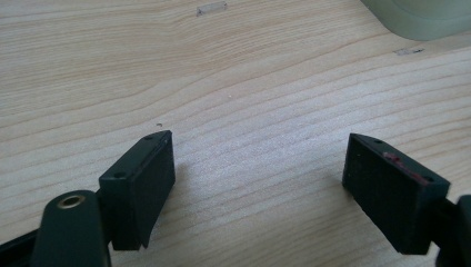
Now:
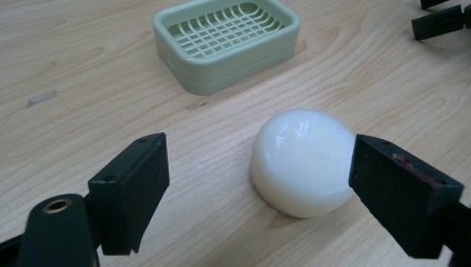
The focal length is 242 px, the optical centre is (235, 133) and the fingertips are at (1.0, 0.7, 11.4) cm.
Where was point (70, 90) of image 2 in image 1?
[242, 6]
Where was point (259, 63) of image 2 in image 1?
out of view
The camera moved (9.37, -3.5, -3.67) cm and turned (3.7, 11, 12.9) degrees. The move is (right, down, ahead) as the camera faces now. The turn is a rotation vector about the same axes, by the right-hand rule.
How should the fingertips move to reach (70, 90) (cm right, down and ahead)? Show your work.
In image 1: (242, 6)
Lens distortion: small
Without the rotation = (242, 6) rotated by (-3.7, -11, -12.9) degrees = (169, 29)
Disparity in x = 169 − 70 = 99 px
Pixels from centre = 169 − 235 = -66 px
Depth = (focal length × move right − pixels from centre × move ahead) / disparity = (242 × 9.37 − (-66) × (-3.67)) / 99 = (2267.54 − 242.22) / 99 = 2025.32 / 99 = 20.5 cm
Right of the camera = (x − centre x) × depth / focal length = (70 − 235) × 20.5 / 242 = -14.0 cm
Down from the camera = (y − centre y) × depth / focal length = (90 − 133) × 20.5 / 242 = -3.6 cm
Offset = (right, down, depth) − fingertips = (-14.0, -3.6, 20.5) − (1.0, 0.7, 11.4) = (-15.0, -4.3, 9.1) cm
Between the fingers? no
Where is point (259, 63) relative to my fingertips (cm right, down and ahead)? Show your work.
In image 1: out of view, so can't triangulate
Depth by eye ≈ 21.6 cm
Right of the camera = (x − centre x) × depth / focal length = (259 − 235) × 21.6 / 242 = 2.1 cm
Down from the camera = (y − centre y) × depth / focal length = (63 − 133) × 21.6 / 242 = -6.2 cm
Offset = (right, down, depth) − fingertips = (2.1, -6.2, 21.6) − (1.0, 0.7, 11.4) = (1.1, -6.9, 10.2) cm
Between the fingers? no
